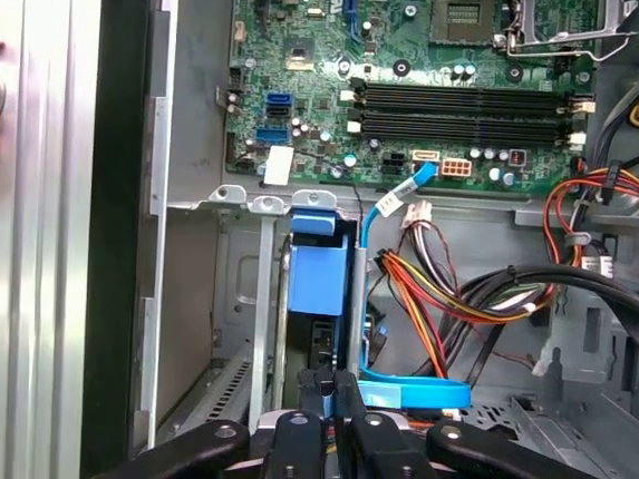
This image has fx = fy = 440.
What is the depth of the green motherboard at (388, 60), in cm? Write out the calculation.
Real span ≈ 24.6 cm
Edges: (231, 52), (592, 71)
Span in pixels = √((592 - 231)² + (71 - 52)²) = 361 px
Depth = focal length · real span / span in pixels = 440 · 24.6 / 361 = 30.0 cm
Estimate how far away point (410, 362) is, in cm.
32.4
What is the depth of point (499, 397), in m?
0.317
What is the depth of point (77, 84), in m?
0.345
